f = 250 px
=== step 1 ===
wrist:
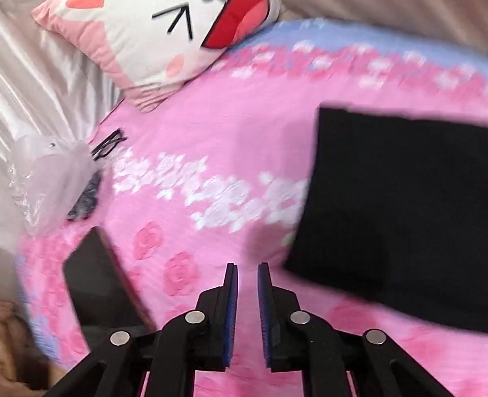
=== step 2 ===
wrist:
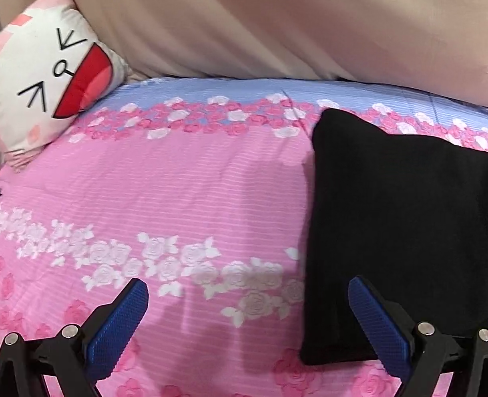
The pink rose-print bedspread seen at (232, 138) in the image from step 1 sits 270 millimeters from the camera.
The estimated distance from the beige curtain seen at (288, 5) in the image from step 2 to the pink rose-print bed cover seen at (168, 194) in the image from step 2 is 333 millimeters.
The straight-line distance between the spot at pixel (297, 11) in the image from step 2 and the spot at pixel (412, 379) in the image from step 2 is 430 millimeters.
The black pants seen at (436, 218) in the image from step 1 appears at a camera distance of 147 millimeters.
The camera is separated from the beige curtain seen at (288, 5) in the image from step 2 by 292 millimeters.
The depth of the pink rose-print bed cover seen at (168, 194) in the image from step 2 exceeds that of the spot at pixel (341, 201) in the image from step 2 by 86 millimeters.
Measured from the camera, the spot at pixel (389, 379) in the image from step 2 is 120 millimeters away.
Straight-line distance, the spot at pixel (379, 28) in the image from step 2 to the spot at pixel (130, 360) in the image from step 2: 508 millimeters.
